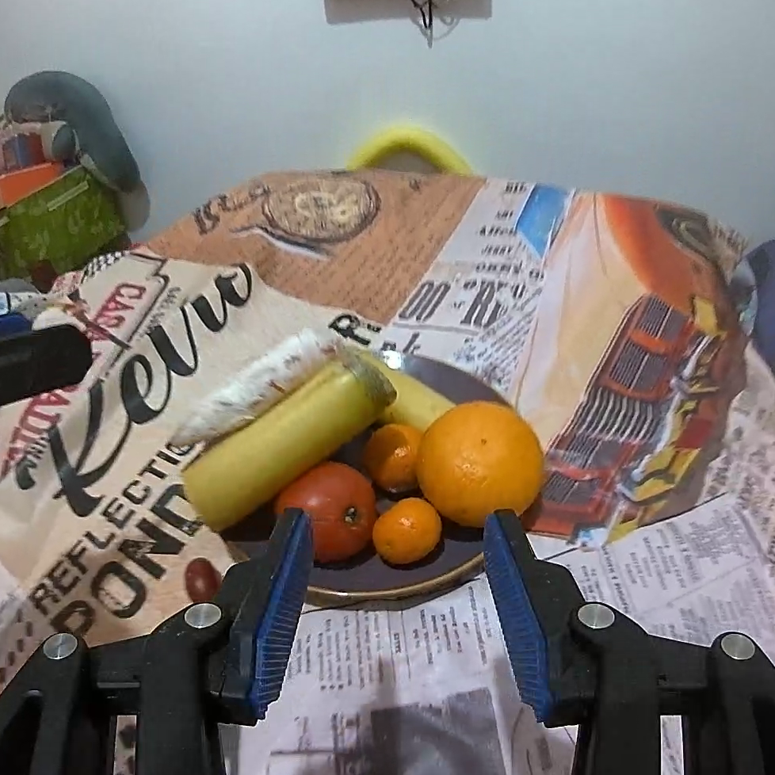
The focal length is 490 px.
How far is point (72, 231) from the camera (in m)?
1.217
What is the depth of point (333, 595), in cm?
21.0
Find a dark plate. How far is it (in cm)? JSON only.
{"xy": [456, 568], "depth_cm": 21.9}
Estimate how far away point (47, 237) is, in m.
1.127
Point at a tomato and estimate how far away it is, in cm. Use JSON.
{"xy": [330, 517], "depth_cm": 21.9}
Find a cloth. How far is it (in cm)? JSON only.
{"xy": [159, 593], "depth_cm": 22.9}
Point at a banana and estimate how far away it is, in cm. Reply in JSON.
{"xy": [287, 445], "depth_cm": 21.9}
